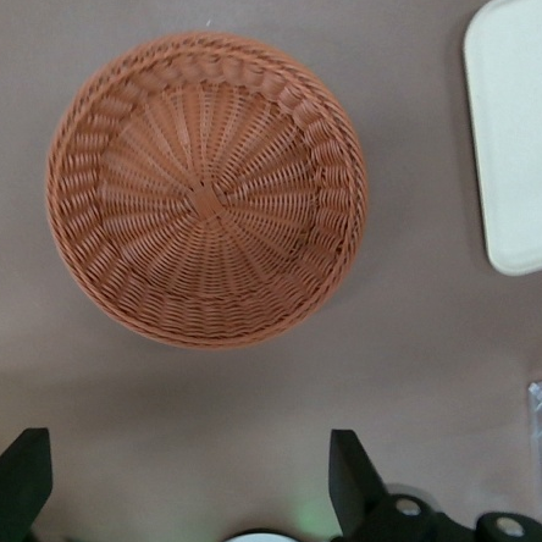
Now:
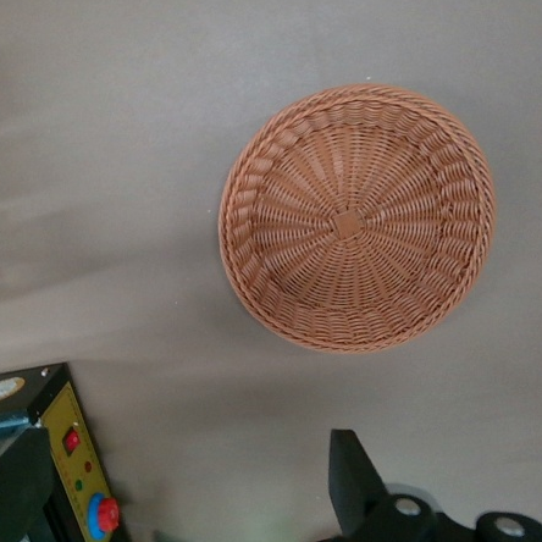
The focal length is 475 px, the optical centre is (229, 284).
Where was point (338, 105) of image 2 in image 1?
[162, 61]
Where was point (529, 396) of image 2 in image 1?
[439, 371]
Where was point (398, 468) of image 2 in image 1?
[311, 455]
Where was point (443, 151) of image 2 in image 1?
[301, 108]
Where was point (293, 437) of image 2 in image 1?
[192, 434]
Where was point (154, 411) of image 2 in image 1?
[38, 421]
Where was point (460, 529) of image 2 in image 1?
on the gripper
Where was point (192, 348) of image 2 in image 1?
[64, 352]
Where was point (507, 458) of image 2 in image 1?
[423, 436]
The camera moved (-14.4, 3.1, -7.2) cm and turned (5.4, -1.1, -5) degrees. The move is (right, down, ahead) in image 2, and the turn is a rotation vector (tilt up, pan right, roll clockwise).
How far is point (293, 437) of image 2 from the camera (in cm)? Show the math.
Same point in image 1: (192, 434)
Lens distortion: small
With the camera's turn undone = (192, 434) rotated by (-5.4, 1.1, 5) degrees = (185, 481)
Parallax in x = 185 − 293 = -108 px
Pixels from centre = 185 − 229 = -44 px
Depth = (focal length × move right − pixels from centre × move ahead) / parallax = (475 × (-14.4) − (-44) × (-7.2)) / (-108) = (-6840 − 316.8) / (-108) = -7156.8 / (-108) = 66.3 cm
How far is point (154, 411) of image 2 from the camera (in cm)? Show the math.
Same point in image 1: (38, 421)
Lens distortion: small
With the camera's turn undone = (38, 421) rotated by (-5.4, 1.1, 5) degrees = (29, 452)
Parallax in x = 29 − 154 = -125 px
Pixels from centre = 29 − 229 = -200 px
Depth = (focal length × move right − pixels from centre × move ahead) / parallax = (475 × (-14.4) − (-200) × (-7.2)) / (-125) = (-6840 − 1440) / (-125) = -8280 / (-125) = 66.2 cm
